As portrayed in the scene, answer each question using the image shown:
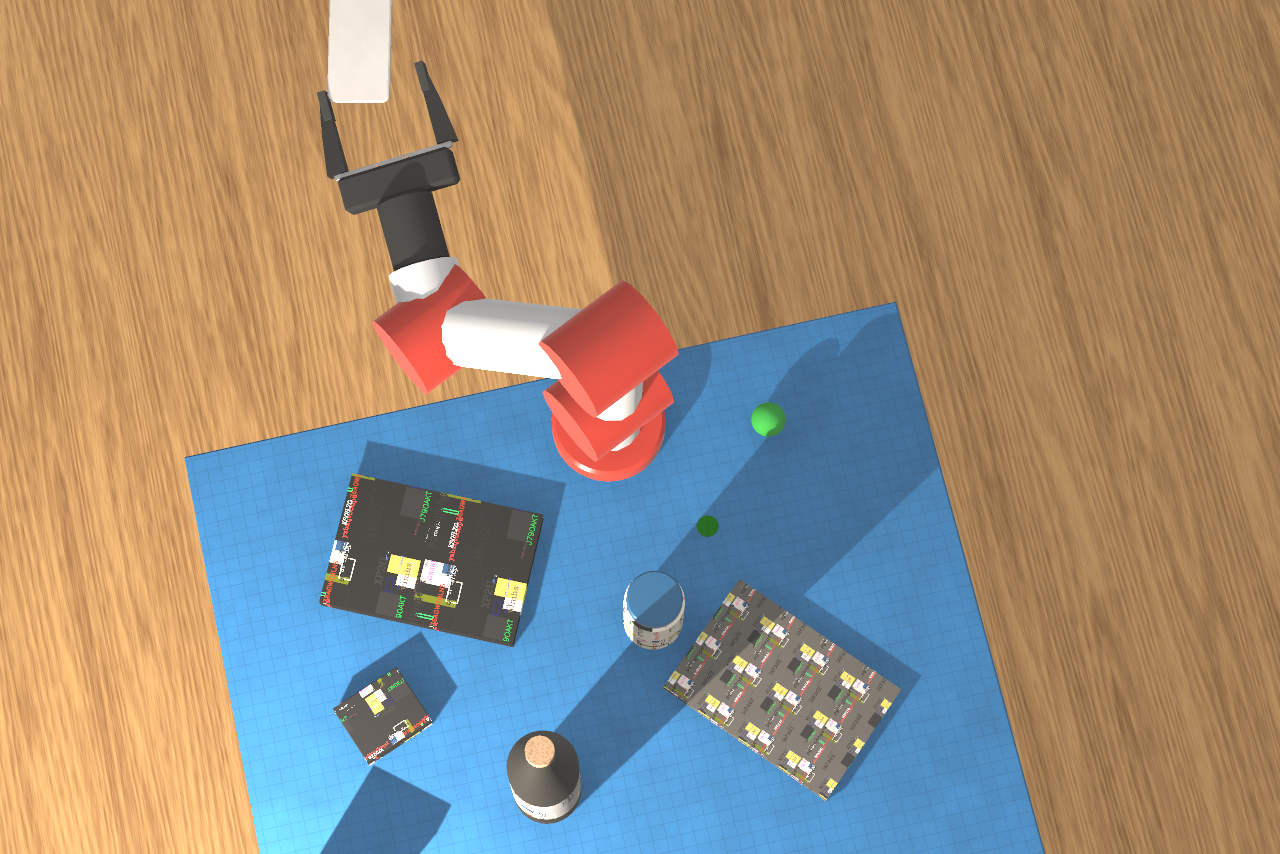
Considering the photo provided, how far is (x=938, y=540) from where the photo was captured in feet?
9.770

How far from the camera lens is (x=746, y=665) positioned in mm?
2926

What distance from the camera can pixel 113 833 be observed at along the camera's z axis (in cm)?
376.3

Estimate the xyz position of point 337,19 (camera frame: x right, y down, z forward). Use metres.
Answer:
(-0.333, -0.449, 2.857)

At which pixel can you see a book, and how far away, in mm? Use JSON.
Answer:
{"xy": [432, 560], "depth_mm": 2946}

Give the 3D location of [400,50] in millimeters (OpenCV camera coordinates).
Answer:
(-378, -594, 4092)

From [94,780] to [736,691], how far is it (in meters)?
1.270

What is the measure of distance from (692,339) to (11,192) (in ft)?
3.547

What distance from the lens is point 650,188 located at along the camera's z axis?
4.034 m

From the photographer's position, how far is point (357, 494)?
2.966 meters

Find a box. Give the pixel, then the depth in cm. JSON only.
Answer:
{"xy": [383, 716], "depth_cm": 289.1}

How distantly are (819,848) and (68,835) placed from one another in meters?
1.358

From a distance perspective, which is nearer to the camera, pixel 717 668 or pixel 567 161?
pixel 717 668

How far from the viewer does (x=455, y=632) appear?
2.930m

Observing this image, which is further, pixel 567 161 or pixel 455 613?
pixel 567 161

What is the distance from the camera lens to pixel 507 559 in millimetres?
2947

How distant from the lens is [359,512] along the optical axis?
2961 mm

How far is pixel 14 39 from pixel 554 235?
2.999 feet
